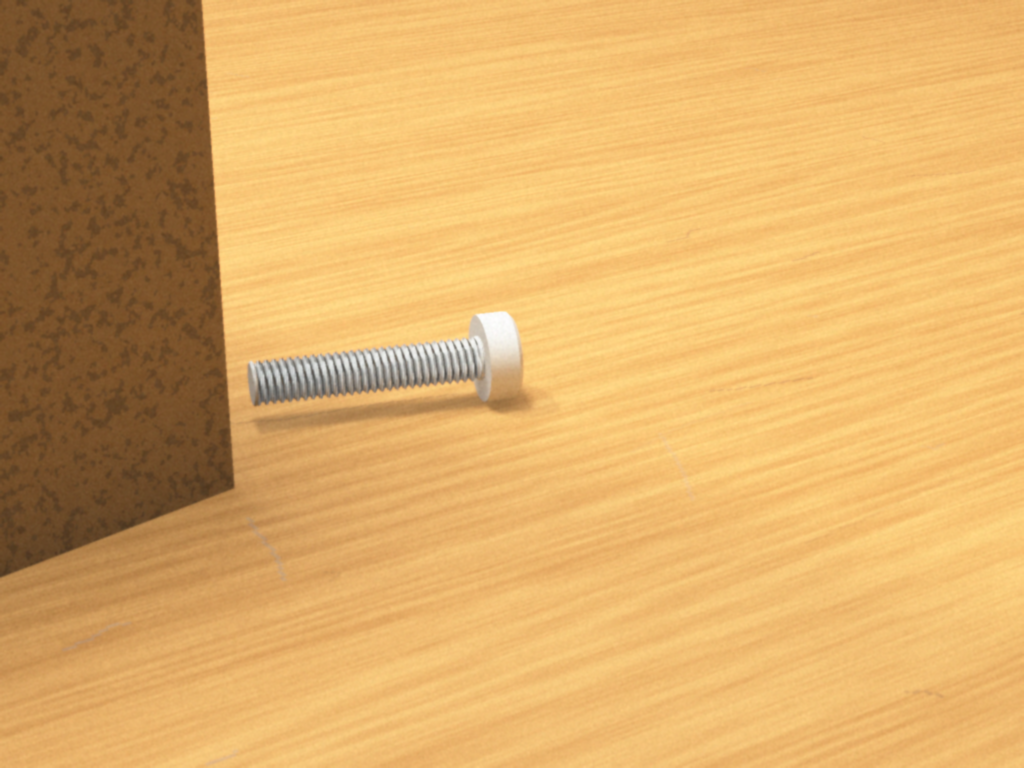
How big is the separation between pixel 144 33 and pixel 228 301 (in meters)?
0.124

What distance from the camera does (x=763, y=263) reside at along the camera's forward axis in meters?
0.438

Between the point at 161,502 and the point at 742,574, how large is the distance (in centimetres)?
9.0

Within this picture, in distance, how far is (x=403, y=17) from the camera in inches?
26.96

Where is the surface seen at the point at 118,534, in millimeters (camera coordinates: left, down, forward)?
(60, 23, 318)

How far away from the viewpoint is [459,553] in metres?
0.311

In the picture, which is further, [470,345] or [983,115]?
[983,115]

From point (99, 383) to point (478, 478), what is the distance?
0.063 meters

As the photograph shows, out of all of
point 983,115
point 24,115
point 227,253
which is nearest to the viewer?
point 24,115

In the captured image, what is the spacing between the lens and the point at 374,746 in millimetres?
260

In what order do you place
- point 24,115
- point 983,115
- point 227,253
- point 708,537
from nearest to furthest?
1. point 24,115
2. point 708,537
3. point 227,253
4. point 983,115

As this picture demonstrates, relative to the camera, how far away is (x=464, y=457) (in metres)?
0.344

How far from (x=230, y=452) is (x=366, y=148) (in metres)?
0.211

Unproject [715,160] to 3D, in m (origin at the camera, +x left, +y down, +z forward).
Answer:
(-0.050, -0.055, 0.514)

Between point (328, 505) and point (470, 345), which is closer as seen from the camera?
point (328, 505)

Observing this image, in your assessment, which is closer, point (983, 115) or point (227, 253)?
point (227, 253)

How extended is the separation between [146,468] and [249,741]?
7.0cm

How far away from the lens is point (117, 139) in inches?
11.85

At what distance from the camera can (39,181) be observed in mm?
293

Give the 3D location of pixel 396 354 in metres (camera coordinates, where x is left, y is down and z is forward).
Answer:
(0.020, -0.005, 0.360)

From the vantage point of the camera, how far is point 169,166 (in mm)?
309

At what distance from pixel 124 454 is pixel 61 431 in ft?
0.041

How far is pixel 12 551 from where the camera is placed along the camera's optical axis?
0.306 metres
